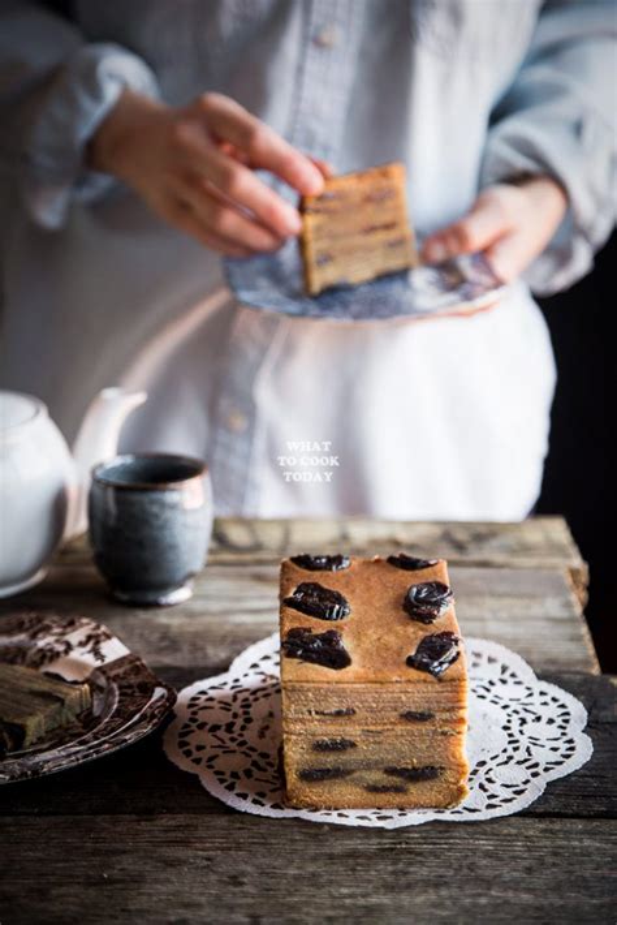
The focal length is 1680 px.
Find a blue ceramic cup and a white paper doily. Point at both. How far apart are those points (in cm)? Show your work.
Blue ceramic cup: pixel (150, 525), depth ≈ 86.6 cm
White paper doily: pixel (496, 739), depth ≈ 75.3 cm
Offset across the image ≈ 18.9 cm
Depth offset = 86.6 - 75.3 = 11.3 cm
Total distance = sqrt(offset across the image^2 + depth offset^2) = sqrt(18.9^2 + 11.3^2) = 22.0 cm
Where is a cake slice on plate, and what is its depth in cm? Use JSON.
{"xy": [357, 229], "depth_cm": 108.4}
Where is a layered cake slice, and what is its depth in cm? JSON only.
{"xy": [371, 684], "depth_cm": 69.6}
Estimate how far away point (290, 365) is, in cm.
116.1
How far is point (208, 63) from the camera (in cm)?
113.9
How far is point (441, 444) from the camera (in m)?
1.209
